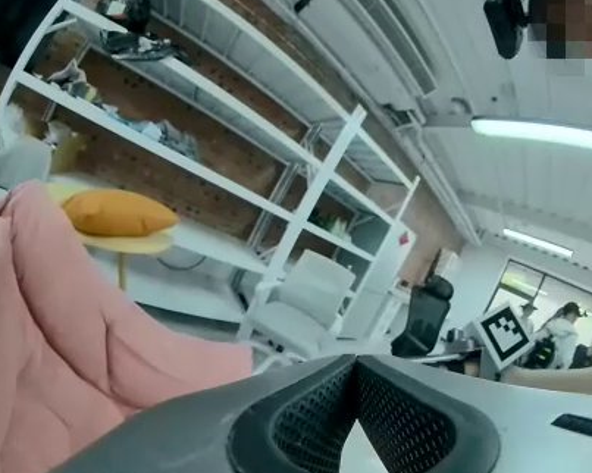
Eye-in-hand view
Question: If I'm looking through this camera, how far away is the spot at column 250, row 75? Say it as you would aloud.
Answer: One hundred sixty-seven centimetres

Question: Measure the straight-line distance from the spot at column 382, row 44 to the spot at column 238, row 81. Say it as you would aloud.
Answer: One hundred twenty-four centimetres

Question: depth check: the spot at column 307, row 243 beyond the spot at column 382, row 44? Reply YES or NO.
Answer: YES

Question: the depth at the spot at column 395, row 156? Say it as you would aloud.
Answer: Two hundred seventy-three centimetres

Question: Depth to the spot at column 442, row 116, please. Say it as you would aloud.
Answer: Two hundred five centimetres

